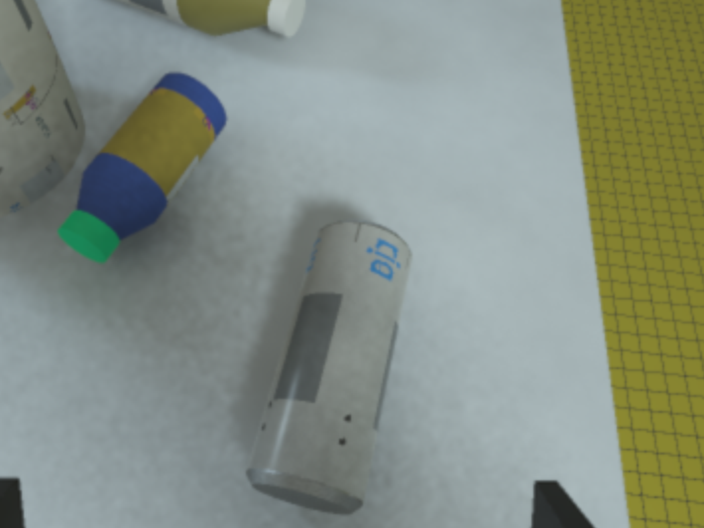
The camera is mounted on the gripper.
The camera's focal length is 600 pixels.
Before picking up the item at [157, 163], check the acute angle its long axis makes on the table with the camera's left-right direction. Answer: about 66 deg
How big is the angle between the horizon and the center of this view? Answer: about 61 deg
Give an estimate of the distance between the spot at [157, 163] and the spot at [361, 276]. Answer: about 0.13 m
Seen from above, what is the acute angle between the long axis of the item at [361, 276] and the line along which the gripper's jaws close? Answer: about 76 deg
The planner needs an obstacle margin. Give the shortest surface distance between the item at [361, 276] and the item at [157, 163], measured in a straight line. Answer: about 0.09 m
